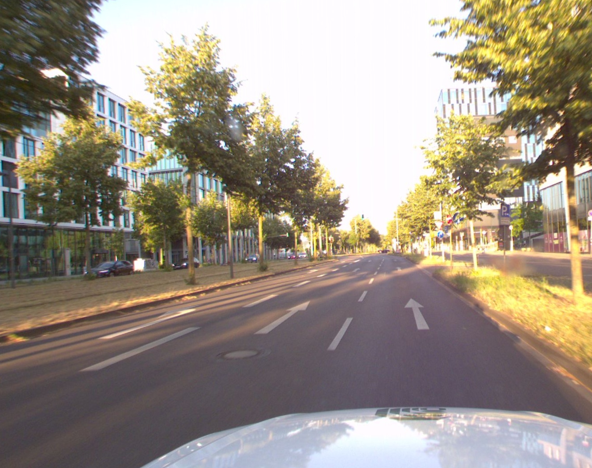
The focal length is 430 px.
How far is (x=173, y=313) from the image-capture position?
12219mm

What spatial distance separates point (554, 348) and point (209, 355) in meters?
4.91

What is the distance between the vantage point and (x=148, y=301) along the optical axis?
14154 millimetres

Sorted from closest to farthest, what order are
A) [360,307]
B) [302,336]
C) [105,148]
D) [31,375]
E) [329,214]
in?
[31,375]
[302,336]
[360,307]
[105,148]
[329,214]

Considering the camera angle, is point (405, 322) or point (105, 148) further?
point (105, 148)

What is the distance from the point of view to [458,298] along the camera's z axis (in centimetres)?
1180

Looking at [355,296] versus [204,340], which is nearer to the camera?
[204,340]

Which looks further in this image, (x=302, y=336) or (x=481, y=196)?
(x=481, y=196)

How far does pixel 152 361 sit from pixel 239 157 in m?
13.3

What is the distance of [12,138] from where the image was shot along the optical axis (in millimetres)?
12121

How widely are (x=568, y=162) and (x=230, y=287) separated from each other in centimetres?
1497

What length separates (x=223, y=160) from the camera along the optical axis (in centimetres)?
1961

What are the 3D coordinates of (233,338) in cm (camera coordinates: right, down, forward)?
(-100, 182, 809)

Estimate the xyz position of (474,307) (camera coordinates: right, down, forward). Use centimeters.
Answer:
(435, 178, 988)

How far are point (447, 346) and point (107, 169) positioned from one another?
28.0 meters

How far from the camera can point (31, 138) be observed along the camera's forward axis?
39.6 feet

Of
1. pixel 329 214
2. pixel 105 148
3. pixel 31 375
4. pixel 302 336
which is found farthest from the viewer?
pixel 329 214

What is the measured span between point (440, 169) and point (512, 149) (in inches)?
130

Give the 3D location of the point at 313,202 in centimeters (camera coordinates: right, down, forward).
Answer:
(176, -265, 3816)

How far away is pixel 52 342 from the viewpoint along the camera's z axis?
9.09m

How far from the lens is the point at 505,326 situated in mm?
7341

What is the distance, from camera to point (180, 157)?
2084 cm

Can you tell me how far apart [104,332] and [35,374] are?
11.0 ft
